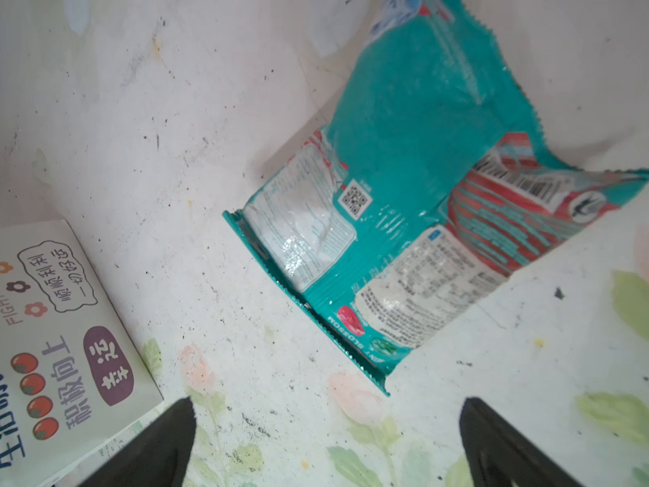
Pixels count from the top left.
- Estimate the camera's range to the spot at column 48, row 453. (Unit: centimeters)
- about 20.6 cm
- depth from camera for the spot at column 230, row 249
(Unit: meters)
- about 0.208 m
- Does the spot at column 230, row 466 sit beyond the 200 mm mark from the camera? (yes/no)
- yes
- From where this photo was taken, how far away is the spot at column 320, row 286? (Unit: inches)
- about 5.7 in
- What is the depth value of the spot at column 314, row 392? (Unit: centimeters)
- about 20.4 cm
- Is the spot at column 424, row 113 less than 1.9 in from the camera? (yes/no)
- no
